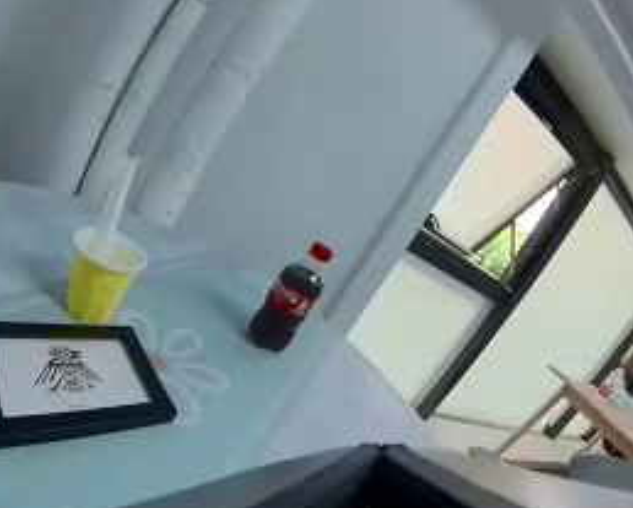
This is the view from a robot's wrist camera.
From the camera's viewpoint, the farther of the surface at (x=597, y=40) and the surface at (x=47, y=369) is the surface at (x=597, y=40).
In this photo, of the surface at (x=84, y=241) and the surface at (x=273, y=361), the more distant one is the surface at (x=273, y=361).
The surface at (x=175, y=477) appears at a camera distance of 256 mm.
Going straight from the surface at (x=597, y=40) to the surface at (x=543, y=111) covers 410 mm.
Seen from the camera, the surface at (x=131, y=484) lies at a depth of 230 mm.
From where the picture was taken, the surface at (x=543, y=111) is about 1325 mm away.
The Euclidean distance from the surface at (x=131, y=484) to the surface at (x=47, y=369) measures 112 mm.
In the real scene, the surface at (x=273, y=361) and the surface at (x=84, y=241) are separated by 268 mm, point to point.
